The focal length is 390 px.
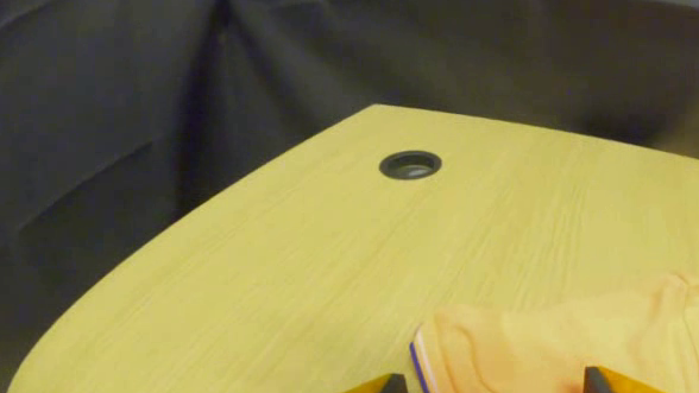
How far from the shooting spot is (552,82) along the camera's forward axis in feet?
1.232

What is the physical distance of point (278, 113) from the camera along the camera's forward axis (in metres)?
0.651

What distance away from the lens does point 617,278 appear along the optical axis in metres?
0.178

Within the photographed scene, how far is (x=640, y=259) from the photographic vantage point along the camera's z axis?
186 millimetres

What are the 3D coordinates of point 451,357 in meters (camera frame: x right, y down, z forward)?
(0.042, 0.087, 0.160)

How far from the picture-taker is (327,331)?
191 mm

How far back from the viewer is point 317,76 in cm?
57.0

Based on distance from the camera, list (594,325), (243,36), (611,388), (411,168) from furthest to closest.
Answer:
(243,36)
(411,168)
(594,325)
(611,388)

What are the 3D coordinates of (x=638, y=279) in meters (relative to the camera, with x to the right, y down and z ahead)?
(0.168, 0.058, 0.172)

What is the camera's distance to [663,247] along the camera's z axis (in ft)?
0.620

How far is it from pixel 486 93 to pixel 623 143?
0.183 meters

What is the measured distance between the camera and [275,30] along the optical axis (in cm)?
56.4

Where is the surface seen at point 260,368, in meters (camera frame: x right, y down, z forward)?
(-0.053, 0.095, 0.175)

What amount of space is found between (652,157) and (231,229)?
1.366 ft

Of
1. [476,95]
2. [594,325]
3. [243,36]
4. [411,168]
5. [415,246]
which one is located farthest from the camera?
[243,36]

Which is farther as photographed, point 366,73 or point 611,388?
point 366,73

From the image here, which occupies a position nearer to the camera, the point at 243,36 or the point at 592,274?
the point at 592,274

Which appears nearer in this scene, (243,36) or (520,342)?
(520,342)

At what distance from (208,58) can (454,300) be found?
25.72 inches

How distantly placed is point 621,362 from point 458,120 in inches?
14.84

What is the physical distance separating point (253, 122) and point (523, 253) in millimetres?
591

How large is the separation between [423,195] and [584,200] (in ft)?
0.430

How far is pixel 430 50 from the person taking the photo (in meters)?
0.451
